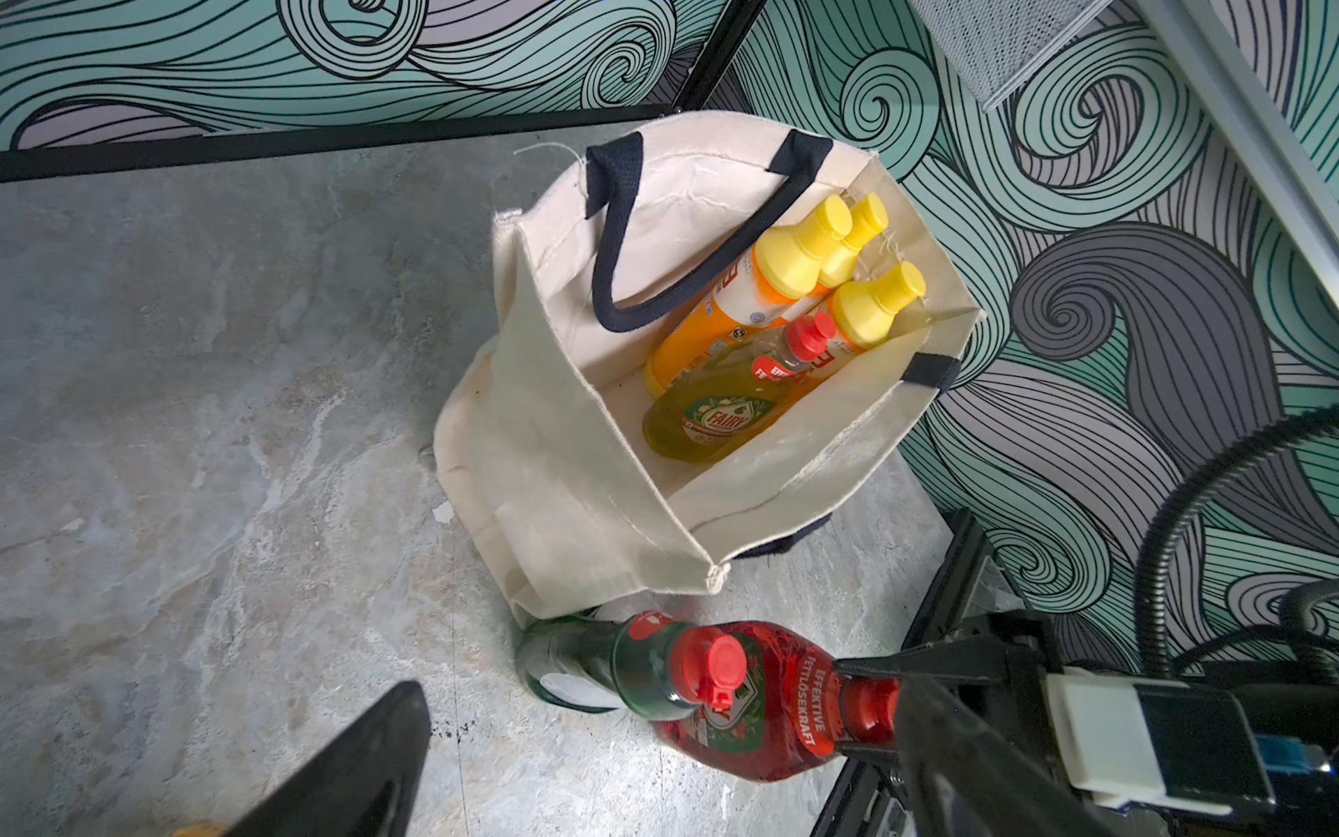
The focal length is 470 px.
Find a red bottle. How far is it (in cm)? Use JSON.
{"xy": [802, 707], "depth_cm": 26.9}
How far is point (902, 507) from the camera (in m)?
0.646
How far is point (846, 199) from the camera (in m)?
0.365
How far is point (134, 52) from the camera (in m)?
0.319
